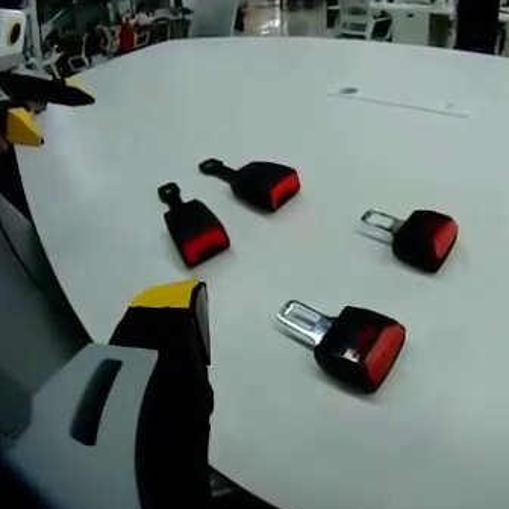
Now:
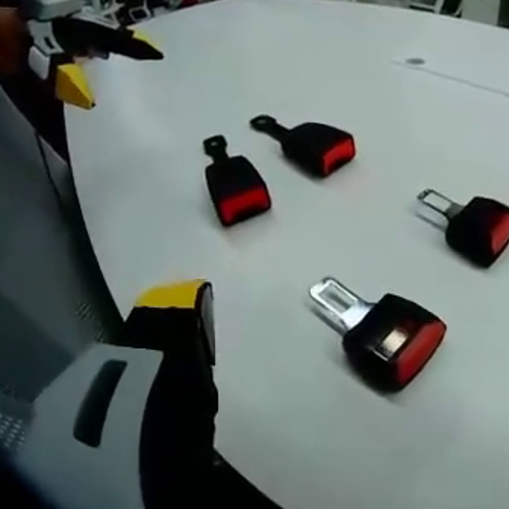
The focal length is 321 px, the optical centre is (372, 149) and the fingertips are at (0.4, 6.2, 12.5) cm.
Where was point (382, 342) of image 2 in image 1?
[350, 349]
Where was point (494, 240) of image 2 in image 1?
[437, 247]
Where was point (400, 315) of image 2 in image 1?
[362, 324]
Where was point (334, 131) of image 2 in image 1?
[278, 167]
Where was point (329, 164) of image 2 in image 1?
[277, 199]
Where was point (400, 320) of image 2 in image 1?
[362, 328]
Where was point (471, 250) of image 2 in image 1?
[418, 259]
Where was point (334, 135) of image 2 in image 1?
[278, 171]
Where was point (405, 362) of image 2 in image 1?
[373, 365]
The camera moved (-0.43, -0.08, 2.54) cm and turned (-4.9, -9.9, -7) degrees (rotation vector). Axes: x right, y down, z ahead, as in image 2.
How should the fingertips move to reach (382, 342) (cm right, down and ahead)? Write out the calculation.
In image 1: (350, 349)
Lens distortion: too large to triangulate
Depth ≈ 16.0 cm
Right of the camera ≈ 0.6 cm
Down from the camera ≈ 11.0 cm
Offset = (right, down, depth) − fingertips = (0.6, 11.0, 16.0) − (0.4, 6.2, 12.5) = (0.2, 4.8, 3.5) cm
If I closed now, would that point be between the fingertips? no
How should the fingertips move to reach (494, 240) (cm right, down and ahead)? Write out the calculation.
In image 1: (437, 247)
Lens distortion: too large to triangulate
Depth ≈ 23.5 cm
Right of the camera ≈ 9.7 cm
Down from the camera ≈ 7.2 cm
Offset = (right, down, depth) − fingertips = (9.7, 7.2, 23.5) − (0.4, 6.2, 12.5) = (9.3, 1.0, 11.0) cm
If I closed now, would that point be between the fingertips? no
